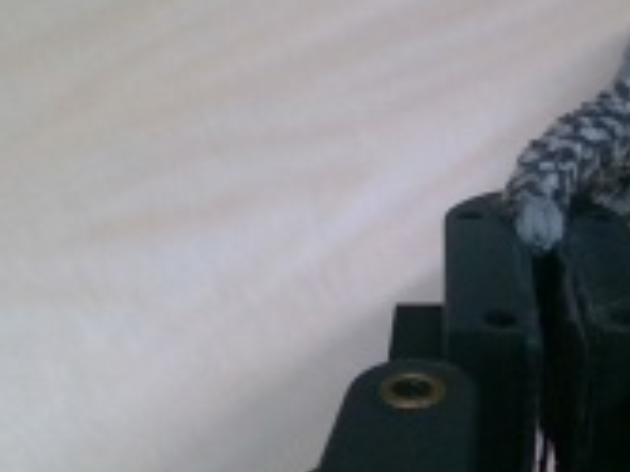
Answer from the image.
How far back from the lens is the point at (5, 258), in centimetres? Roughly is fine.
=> 18 centimetres
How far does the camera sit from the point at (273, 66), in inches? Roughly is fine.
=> 8 inches
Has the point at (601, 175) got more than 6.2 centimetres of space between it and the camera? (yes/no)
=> Yes
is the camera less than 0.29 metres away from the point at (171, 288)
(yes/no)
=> Yes
